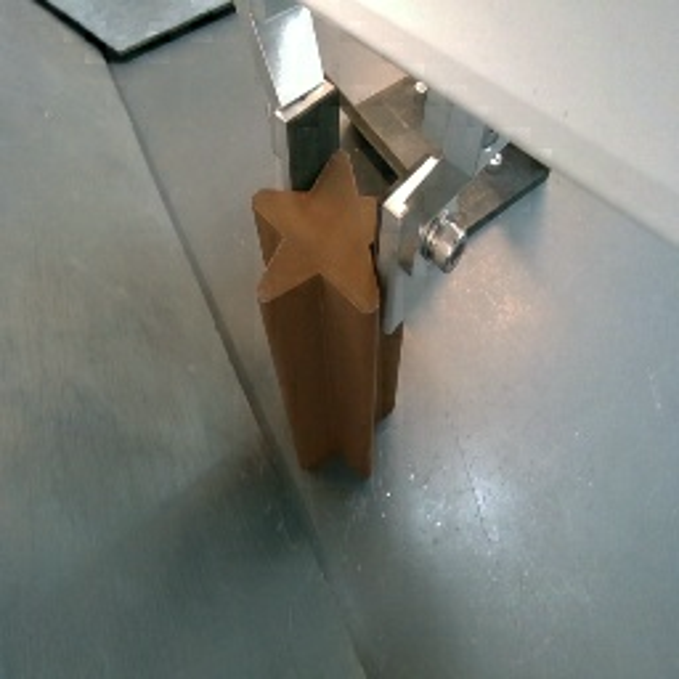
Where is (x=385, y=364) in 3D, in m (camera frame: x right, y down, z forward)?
(0.022, 0.008, 0.172)

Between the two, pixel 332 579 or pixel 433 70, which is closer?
pixel 433 70

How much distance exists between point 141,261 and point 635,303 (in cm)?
27.2

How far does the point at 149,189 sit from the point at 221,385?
5.29 inches

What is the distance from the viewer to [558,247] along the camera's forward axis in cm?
24.9

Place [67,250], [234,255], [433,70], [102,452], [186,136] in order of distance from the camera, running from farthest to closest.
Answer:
[186,136] → [234,255] → [67,250] → [102,452] → [433,70]

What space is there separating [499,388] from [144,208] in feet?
0.728

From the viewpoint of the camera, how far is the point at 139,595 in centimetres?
12.4

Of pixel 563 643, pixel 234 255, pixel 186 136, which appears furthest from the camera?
pixel 186 136

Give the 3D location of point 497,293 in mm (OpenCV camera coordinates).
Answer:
(95, -20, 238)

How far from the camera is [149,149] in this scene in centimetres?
31.4

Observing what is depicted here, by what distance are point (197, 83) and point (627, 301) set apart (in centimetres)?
33.6

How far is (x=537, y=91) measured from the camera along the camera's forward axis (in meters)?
0.066

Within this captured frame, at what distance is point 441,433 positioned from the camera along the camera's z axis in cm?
20.5

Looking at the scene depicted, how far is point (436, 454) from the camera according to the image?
0.657ft

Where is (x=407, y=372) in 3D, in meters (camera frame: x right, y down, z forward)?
(0.040, 0.013, 0.220)

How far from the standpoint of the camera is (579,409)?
0.205 m

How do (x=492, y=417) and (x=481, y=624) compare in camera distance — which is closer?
(x=481, y=624)

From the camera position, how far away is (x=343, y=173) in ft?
0.472

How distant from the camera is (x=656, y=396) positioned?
0.205 m

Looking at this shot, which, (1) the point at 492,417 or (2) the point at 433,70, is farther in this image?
(1) the point at 492,417

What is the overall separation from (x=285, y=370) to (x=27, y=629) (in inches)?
3.38

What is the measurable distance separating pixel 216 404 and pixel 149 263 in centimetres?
7.8
